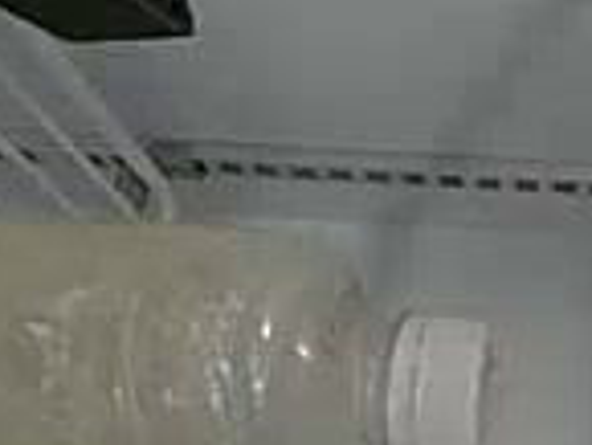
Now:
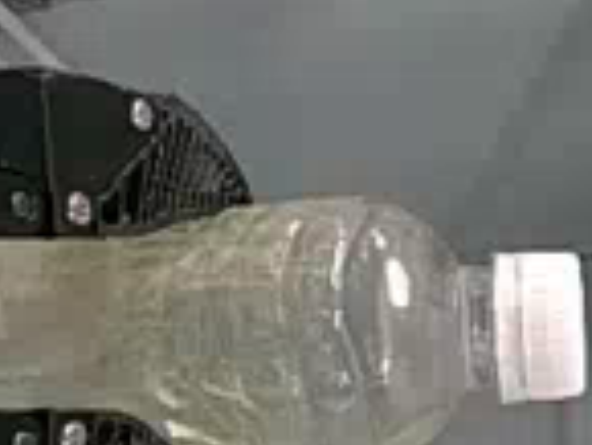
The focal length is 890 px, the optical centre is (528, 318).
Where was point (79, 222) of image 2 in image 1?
moved
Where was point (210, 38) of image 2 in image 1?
out of view
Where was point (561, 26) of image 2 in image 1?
out of view
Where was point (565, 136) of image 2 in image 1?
out of view
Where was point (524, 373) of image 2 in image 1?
moved
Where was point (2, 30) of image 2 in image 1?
out of view
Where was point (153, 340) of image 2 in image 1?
moved
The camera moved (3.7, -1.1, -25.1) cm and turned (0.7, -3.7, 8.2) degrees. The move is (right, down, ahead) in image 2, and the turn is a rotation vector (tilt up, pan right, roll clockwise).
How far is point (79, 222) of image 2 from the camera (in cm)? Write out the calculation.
Match in image 1: it moved, so can't triangulate
Estimated depth ≈ 13.9 cm
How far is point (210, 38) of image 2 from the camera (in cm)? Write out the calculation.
Match in image 1: out of view, so can't triangulate
Estimated depth ≈ 37.3 cm
